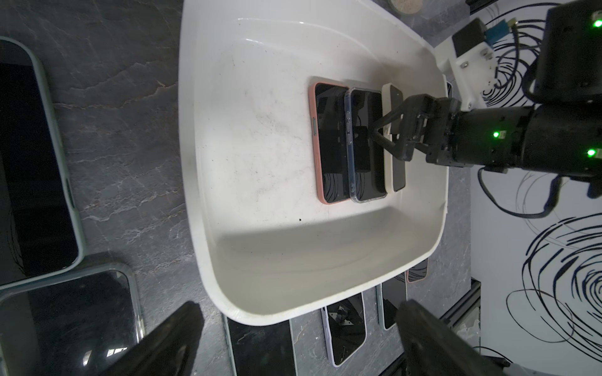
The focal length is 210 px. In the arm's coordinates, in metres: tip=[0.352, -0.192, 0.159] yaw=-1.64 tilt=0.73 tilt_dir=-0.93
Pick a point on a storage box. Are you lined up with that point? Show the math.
Storage box: at (260, 162)
Where the gripper would land if lowered straight down: (219, 240)
Gap right in the image ≈ 0.044 m
Gap up in the image ≈ 0.077 m
Image right, in the arm's axes = (cos(yaw), sin(yaw)) = (cos(-1.64), sin(-1.64)) = (-0.069, -0.998)
Image up, in the arm's axes = (-sin(yaw), cos(yaw)) = (0.998, -0.069)
Move = gap right × image right + gap up × image up = 0.044 × (-0.069, -0.998) + 0.077 × (0.998, -0.069) = (0.074, -0.049) m
New position = tip + move = (0.352, -0.192) + (0.074, -0.049) = (0.426, -0.241) m
Length of the move = √(0.074² + (-0.049)²) = 0.089 m
Lined up (within 0.02 m)? 0.089 ≥ 0.02, so no
